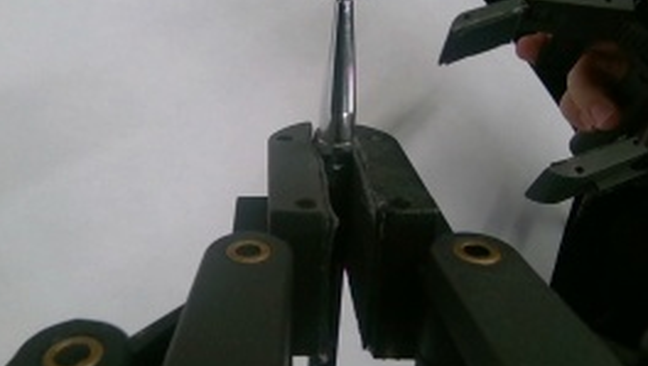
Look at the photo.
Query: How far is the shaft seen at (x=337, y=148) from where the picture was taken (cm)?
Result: 10.8 cm, roughly.
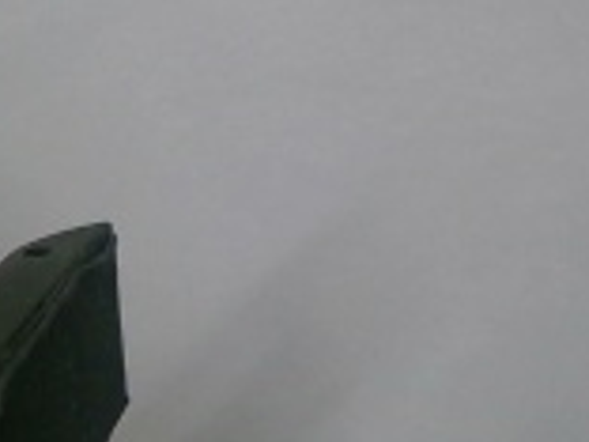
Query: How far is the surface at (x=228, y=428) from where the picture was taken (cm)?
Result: 15.4 cm, roughly.
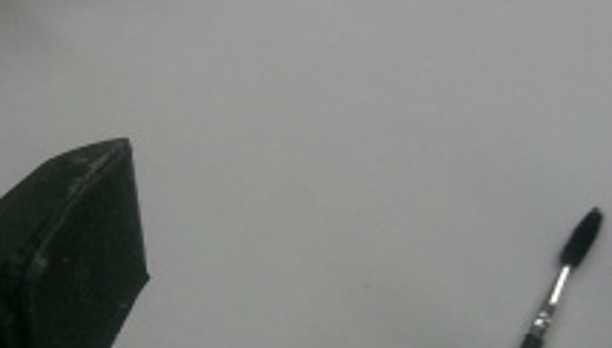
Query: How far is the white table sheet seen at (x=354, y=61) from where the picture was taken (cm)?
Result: 29.1 cm, roughly.
